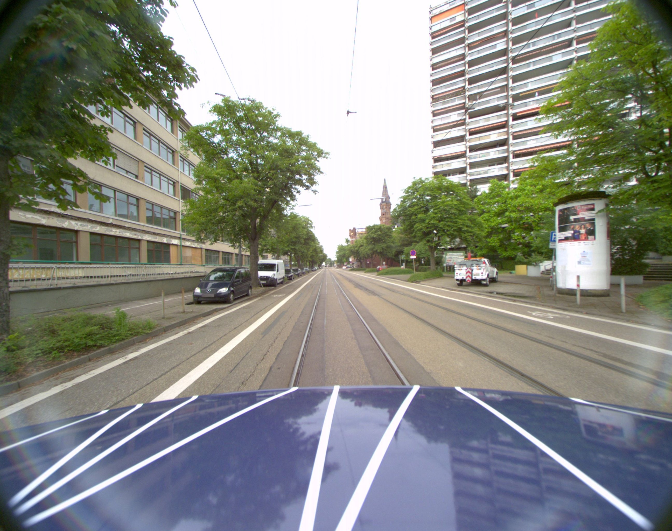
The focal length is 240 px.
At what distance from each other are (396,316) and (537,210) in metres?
27.1

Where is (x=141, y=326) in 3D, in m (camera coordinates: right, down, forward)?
(-5.78, 1.72, 6.98)

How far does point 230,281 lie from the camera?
11.8 metres

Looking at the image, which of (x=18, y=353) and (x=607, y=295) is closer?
(x=18, y=353)

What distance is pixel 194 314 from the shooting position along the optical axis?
892 centimetres

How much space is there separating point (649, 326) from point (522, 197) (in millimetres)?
25505

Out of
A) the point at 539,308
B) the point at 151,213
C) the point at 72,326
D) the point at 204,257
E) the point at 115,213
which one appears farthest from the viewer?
the point at 204,257

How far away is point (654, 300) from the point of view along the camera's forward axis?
7.63m

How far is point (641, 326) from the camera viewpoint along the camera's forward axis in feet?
19.8

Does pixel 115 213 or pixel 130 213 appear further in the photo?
pixel 130 213

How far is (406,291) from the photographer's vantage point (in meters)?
15.2

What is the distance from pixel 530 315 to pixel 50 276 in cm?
1629

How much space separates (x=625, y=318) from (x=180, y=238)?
36576mm

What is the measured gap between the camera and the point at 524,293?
41.9 ft

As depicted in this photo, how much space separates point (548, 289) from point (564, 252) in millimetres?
4304

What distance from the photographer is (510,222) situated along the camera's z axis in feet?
100

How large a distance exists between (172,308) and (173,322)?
11.0 ft

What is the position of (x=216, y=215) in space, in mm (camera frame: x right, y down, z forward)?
(-7476, -3235, 14562)

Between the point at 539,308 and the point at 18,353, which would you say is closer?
the point at 18,353

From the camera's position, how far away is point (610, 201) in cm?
890

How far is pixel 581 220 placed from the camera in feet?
30.9

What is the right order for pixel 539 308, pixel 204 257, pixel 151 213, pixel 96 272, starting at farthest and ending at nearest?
1. pixel 204 257
2. pixel 151 213
3. pixel 96 272
4. pixel 539 308

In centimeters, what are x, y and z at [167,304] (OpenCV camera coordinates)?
(-804, 173, 1119)
